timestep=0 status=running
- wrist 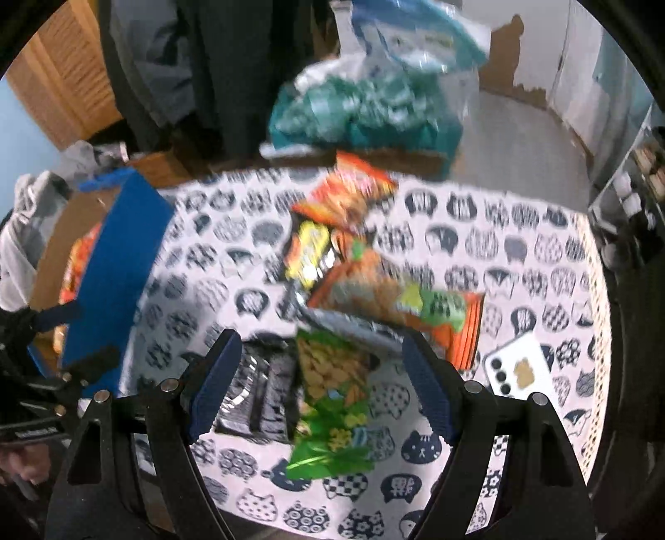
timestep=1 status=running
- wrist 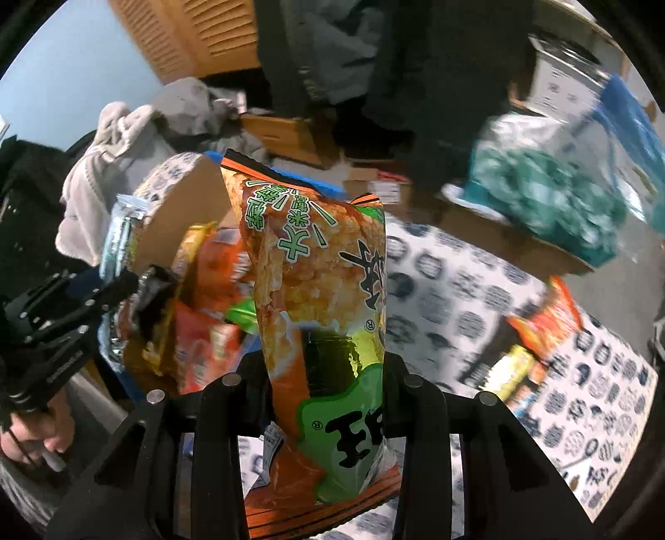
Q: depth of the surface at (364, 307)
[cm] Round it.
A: 8 cm
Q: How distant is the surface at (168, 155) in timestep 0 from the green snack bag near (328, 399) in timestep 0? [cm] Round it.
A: 91 cm
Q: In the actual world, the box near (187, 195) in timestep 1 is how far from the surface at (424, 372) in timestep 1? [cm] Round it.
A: 38 cm
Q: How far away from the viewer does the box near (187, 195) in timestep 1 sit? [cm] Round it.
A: 32 cm
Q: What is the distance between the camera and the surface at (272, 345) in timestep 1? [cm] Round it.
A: 8 cm
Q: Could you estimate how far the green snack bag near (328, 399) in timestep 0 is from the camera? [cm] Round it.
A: 18 cm
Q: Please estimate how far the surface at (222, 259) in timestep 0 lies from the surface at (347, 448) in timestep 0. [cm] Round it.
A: 24 cm
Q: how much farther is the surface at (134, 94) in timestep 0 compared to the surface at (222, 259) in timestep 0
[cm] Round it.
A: 10 cm
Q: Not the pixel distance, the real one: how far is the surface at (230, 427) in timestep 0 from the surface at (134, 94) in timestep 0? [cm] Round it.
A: 72 cm
